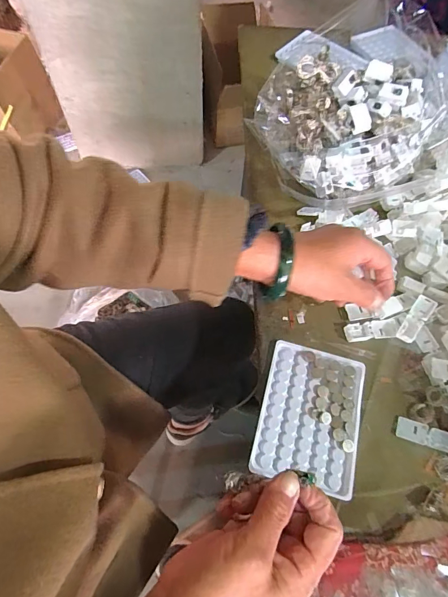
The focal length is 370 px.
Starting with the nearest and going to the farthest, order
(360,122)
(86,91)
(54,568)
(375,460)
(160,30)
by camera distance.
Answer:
(54,568) < (375,460) < (360,122) < (160,30) < (86,91)

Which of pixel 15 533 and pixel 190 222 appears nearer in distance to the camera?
pixel 15 533

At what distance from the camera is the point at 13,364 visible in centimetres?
21.9

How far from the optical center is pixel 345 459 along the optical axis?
339 mm

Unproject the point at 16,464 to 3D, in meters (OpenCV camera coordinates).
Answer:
(-0.126, 0.101, 0.227)

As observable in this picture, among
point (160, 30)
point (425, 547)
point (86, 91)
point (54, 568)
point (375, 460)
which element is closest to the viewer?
point (54, 568)

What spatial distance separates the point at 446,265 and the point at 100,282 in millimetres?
365

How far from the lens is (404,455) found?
349 millimetres

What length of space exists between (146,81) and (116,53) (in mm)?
116

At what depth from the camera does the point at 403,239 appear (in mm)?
441

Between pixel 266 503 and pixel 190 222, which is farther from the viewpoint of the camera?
pixel 190 222

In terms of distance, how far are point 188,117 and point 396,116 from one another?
0.983 meters

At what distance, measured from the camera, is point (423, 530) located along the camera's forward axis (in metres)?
0.314

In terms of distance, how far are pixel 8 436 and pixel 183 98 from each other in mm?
1192

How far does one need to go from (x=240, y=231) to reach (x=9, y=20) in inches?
64.02

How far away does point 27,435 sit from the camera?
23.4 cm

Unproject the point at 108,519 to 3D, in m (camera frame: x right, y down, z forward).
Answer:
(-0.112, 0.214, 0.360)

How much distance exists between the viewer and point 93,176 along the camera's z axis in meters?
0.290

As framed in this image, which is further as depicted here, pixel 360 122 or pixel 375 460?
pixel 360 122

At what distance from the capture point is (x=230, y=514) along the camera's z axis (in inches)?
10.38

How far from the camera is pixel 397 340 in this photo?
0.396 metres

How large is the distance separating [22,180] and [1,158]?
1.8cm

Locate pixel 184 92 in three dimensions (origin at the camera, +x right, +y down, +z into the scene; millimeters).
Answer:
(-124, -638, 1159)
